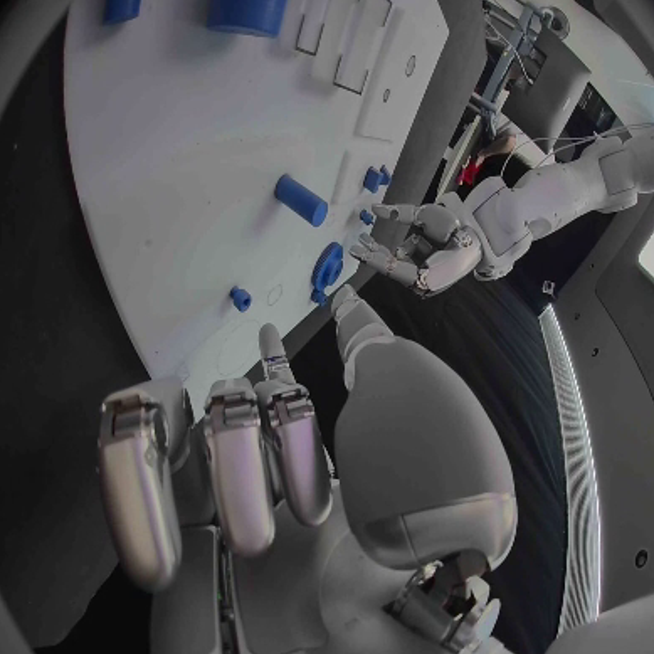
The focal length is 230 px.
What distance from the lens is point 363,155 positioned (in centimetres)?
23.2

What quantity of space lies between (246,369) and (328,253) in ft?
0.513

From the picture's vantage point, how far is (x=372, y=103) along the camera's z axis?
0.599 feet

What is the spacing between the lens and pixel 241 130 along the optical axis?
0.367 feet

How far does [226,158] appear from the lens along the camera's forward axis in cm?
10.8

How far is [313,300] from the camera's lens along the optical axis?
1.083 ft

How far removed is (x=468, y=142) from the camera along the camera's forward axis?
3.833 feet

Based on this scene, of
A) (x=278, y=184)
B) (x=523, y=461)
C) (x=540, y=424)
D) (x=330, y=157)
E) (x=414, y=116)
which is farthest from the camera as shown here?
(x=540, y=424)

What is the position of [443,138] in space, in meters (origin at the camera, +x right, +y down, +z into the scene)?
(0.293, -0.405, 0.474)

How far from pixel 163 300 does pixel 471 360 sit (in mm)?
1452

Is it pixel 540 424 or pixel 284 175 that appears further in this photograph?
pixel 540 424

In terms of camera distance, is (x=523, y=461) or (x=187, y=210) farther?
(x=523, y=461)

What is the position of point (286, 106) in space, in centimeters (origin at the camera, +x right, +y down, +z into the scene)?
(-2.9, -11.9, 12.7)

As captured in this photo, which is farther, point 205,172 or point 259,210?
point 259,210

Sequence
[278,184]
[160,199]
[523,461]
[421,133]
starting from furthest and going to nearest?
[523,461] → [421,133] → [278,184] → [160,199]

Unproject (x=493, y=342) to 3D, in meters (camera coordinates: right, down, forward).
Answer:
(1.229, 0.064, 1.389)

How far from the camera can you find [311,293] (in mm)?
325

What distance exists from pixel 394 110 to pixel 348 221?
0.431 feet

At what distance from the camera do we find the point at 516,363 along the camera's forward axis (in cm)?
136.9

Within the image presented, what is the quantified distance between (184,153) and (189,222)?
3.0 centimetres

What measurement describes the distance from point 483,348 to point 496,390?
265mm

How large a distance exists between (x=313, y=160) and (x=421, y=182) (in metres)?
0.493

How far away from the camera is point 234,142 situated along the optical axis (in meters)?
0.112
